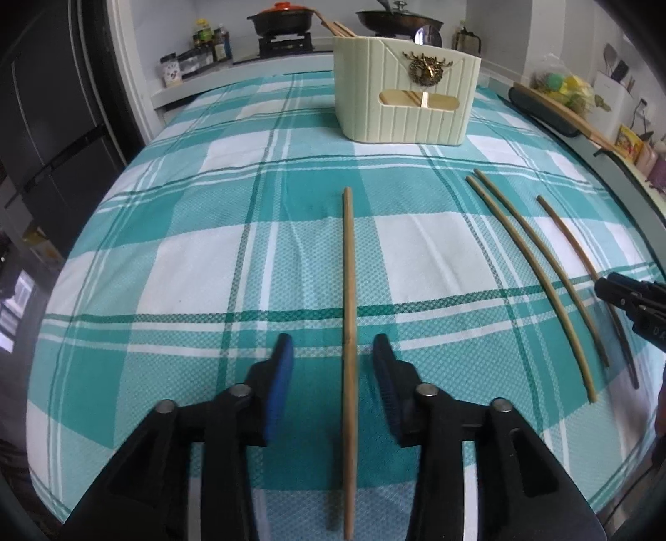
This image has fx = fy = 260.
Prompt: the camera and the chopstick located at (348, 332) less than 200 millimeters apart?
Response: yes

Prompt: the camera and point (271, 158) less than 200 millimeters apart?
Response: no

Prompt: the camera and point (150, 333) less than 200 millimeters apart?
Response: yes

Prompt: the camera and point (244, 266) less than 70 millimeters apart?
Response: no

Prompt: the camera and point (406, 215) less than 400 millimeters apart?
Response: yes

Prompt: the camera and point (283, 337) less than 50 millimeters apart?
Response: no

